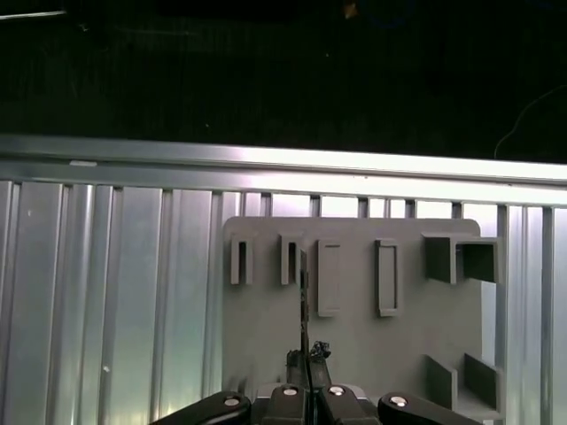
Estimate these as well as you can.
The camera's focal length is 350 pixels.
### What depth would a depth sensor at the camera report for the surface at x=298, y=62? In mm, please. Leave out the unit.
1090

### What's the straight distance from the surface at x=120, y=43 over to the surface at x=178, y=84? In mm, please. Leave out the unit.
218

### State how much farther from the camera the surface at x=489, y=98 is than the surface at x=27, y=150. In mm, please. Leave out the unit.
845

